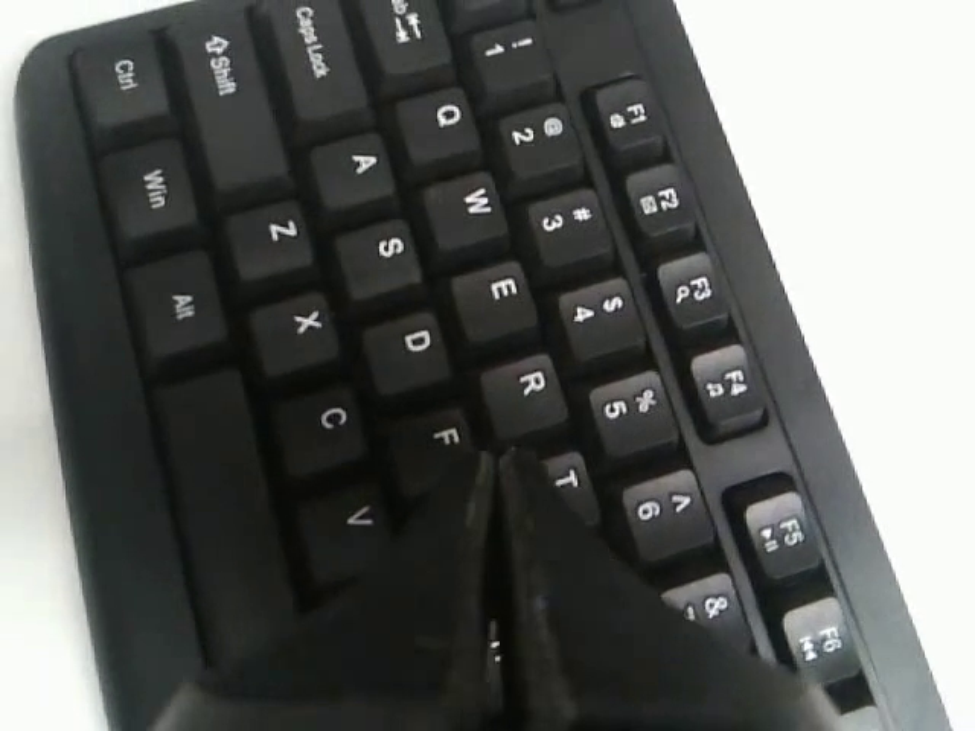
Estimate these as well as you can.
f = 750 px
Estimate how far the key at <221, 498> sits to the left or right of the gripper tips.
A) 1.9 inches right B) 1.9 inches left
B)
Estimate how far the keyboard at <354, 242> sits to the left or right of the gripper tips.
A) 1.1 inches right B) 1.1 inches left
B)
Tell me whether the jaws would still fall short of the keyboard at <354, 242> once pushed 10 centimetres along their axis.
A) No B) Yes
A)
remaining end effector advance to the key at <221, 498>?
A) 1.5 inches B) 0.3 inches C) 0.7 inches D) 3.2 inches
C)
